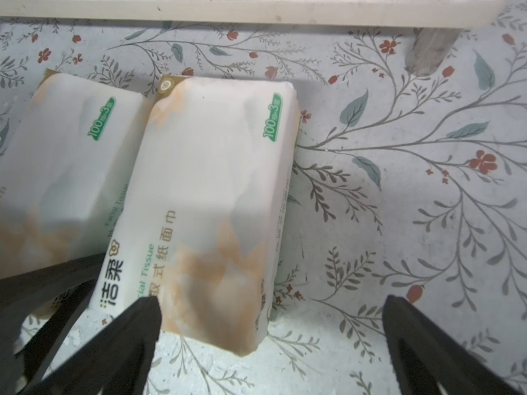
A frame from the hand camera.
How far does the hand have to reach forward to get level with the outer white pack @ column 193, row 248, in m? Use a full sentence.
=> The approach-axis offset between the TCP and the outer white pack @ column 193, row 248 is 0.029 metres.
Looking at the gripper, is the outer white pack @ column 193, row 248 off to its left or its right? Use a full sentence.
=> From the hand's current position, the outer white pack @ column 193, row 248 is to the left.
